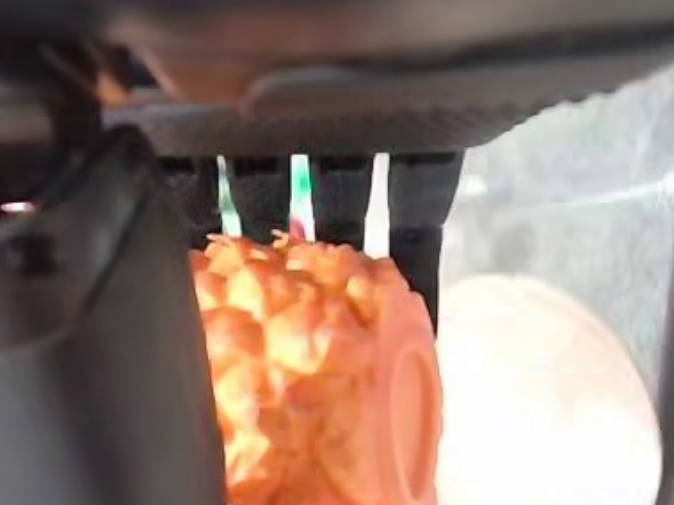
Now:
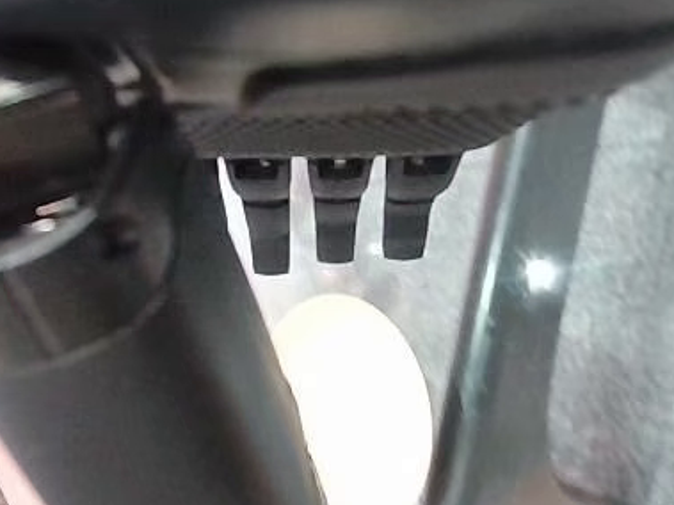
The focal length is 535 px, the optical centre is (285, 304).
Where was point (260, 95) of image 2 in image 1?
on the gripper
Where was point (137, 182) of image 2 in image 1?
on the gripper
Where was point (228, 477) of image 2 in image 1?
on the gripper
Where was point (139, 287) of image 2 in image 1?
on the gripper
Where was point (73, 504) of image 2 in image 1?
on the gripper
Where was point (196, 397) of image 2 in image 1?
on the gripper
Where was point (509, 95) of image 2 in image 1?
on the gripper
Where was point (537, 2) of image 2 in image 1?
on the gripper
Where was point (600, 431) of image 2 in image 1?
out of view
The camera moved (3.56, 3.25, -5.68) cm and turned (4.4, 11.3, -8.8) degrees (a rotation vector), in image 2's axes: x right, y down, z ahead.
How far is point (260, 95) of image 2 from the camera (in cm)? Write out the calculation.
Same point in image 1: it moves with the camera, so can't triangulate
Depth ≈ 4.8 cm
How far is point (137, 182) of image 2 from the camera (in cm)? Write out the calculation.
Same point in image 1: it moves with the camera, so can't triangulate
Depth ≈ 4.6 cm
